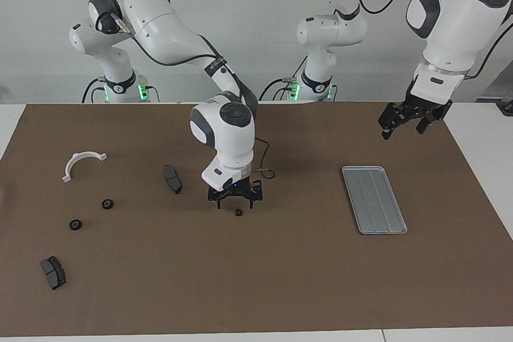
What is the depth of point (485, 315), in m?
0.822
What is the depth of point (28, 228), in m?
0.928
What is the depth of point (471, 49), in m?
0.549
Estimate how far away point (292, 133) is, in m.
1.167
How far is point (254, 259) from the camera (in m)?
0.889
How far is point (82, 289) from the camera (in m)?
0.834
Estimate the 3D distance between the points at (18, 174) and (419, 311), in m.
1.233
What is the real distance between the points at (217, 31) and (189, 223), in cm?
114.4
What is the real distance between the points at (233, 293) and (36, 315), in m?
0.493
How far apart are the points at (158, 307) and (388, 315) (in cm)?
58.4
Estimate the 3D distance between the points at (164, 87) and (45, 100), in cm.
76.0
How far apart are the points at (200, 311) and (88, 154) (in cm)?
62.8
